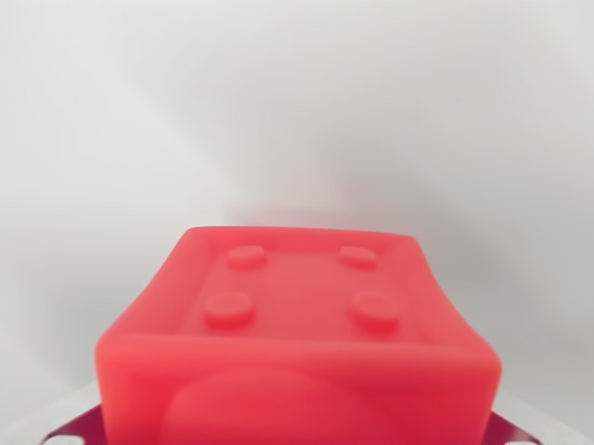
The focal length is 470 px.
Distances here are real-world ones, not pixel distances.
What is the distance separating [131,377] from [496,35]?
4.82 inches

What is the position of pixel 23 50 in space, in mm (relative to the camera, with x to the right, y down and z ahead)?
(-77, -48, 130)

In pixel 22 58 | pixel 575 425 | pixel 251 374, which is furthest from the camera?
pixel 575 425

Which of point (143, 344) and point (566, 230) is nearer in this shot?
point (143, 344)

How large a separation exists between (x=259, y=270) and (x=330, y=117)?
0.204ft

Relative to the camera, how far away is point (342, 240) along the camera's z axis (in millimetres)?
103

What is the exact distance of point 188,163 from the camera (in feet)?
0.455

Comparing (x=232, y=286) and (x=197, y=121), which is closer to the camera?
(x=232, y=286)

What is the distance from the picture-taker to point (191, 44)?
0.425ft

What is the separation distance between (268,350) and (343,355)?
0.034 ft

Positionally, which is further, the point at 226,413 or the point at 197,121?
the point at 197,121

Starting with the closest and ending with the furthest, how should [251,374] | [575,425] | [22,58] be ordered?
[251,374], [22,58], [575,425]

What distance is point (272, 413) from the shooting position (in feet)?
0.222

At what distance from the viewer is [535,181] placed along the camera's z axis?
0.458 ft

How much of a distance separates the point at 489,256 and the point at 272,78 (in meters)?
0.085

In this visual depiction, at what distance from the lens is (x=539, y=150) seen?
0.137 meters

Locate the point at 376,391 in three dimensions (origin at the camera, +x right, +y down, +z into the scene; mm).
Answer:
(10, 24, 67)

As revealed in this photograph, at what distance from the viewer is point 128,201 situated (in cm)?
14.2

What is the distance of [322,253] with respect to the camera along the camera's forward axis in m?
0.099

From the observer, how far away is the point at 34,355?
15.7 cm

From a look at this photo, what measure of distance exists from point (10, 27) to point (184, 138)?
54 mm

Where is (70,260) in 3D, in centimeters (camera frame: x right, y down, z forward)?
(-7.3, 1.2, 14.7)
